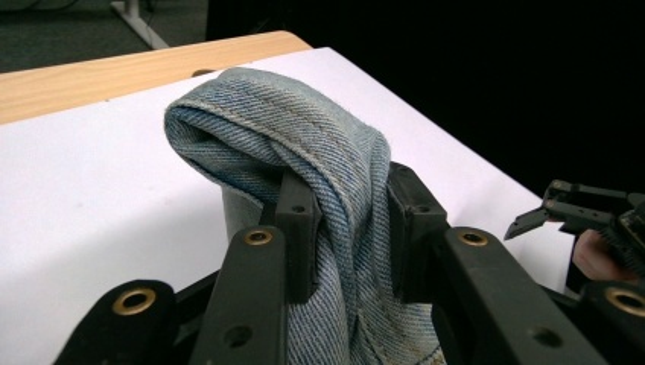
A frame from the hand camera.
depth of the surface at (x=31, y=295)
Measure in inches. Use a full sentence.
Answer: The depth at the surface at (x=31, y=295) is 8.3in.
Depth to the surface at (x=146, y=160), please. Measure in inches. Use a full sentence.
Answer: The surface at (x=146, y=160) is at a depth of 12.2in.
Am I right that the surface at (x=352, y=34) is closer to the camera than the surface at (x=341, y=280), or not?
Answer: no
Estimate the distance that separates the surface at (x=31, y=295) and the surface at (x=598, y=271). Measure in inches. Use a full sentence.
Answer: Between the surface at (x=31, y=295) and the surface at (x=598, y=271), the distance is 18.1in.
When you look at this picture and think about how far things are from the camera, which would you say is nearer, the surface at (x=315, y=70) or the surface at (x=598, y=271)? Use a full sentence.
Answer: Depth-wise, of the surface at (x=315, y=70) and the surface at (x=598, y=271), the nearer is the surface at (x=598, y=271).
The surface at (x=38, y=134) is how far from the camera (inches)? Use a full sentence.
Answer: Relative to the camera, the surface at (x=38, y=134) sits at a depth of 11.4in.
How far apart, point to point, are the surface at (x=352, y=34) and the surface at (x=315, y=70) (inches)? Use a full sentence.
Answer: The actual distance between the surface at (x=352, y=34) and the surface at (x=315, y=70) is close to 27.7in.
